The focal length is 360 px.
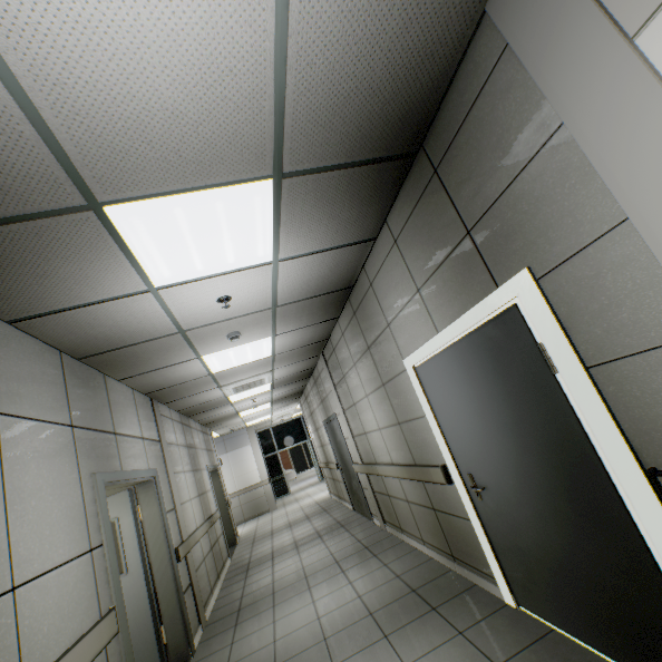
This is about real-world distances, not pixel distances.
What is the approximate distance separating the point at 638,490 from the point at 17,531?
3311 millimetres

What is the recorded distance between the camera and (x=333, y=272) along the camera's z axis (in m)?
3.73

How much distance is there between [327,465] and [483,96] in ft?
32.6

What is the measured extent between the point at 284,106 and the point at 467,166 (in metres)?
1.07

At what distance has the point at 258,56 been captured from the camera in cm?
149

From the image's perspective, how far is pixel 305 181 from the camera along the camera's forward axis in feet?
7.54

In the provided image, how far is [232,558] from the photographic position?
329 inches

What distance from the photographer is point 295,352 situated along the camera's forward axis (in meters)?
6.24

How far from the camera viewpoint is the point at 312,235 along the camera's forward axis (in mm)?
2926

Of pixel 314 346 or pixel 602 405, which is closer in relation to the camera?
pixel 602 405

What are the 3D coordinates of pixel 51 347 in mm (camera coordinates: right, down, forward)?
(-2433, 139, 3160)

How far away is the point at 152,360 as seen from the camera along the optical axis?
4238mm

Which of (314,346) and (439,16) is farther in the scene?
(314,346)

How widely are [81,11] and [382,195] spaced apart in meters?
1.98

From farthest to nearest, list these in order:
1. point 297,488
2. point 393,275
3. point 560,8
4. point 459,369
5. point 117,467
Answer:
point 297,488
point 117,467
point 393,275
point 459,369
point 560,8

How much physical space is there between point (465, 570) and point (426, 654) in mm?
1042

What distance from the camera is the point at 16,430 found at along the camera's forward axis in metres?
2.39

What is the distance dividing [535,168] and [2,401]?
3376 mm

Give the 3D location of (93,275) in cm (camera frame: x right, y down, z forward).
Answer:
(-161, -37, 244)

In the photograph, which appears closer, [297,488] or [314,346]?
[314,346]

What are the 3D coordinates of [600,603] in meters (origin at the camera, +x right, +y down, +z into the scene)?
(1.53, 1.55, 2.00)

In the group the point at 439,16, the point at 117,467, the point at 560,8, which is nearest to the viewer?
the point at 560,8

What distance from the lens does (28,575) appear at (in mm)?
2122
